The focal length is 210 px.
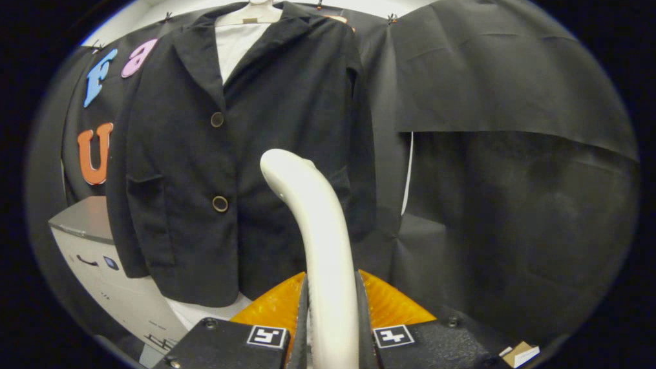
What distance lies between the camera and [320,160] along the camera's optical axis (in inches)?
10.67

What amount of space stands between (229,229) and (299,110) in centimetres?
18.9

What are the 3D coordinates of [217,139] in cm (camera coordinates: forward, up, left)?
(21.7, 6.2, 13.1)

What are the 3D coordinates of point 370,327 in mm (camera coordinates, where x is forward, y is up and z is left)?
(71, -74, -19)

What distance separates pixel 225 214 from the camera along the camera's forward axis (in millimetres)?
226

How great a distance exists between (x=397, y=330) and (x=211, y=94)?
298 millimetres

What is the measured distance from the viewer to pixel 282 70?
0.758 feet

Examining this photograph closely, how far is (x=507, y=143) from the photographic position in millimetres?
385

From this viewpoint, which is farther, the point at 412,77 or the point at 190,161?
the point at 412,77

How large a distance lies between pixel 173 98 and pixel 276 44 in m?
0.15

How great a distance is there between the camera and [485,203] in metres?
0.48

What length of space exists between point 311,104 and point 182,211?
0.22 m

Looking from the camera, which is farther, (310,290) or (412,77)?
(412,77)

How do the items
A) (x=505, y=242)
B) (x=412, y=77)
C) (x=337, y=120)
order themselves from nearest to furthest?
1. (x=337, y=120)
2. (x=505, y=242)
3. (x=412, y=77)

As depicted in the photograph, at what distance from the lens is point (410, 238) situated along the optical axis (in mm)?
831

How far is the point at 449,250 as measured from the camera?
2.035 feet

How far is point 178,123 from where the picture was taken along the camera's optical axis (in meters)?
0.19
